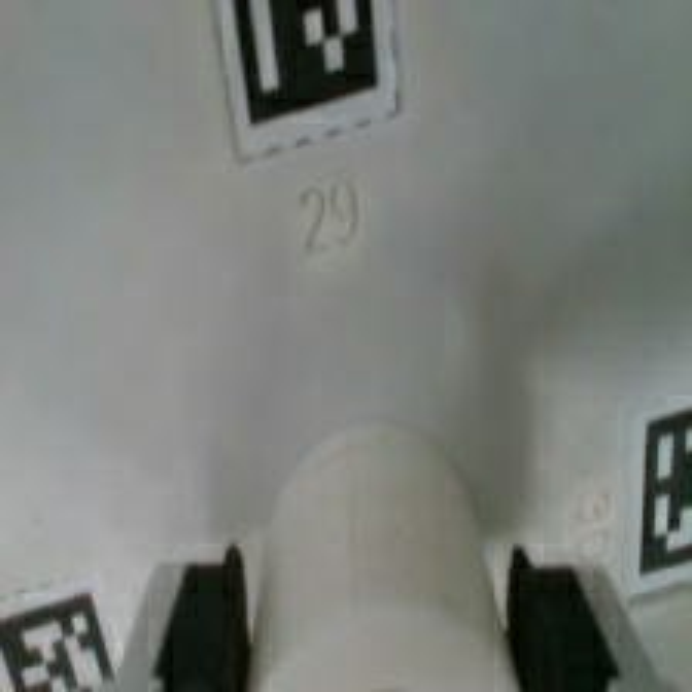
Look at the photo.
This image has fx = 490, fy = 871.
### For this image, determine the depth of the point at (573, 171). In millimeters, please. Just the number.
79

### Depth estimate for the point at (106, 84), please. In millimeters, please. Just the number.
75

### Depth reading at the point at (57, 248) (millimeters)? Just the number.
80

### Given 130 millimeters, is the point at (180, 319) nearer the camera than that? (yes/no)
yes

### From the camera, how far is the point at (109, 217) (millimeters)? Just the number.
79

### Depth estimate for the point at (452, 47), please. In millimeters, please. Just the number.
75

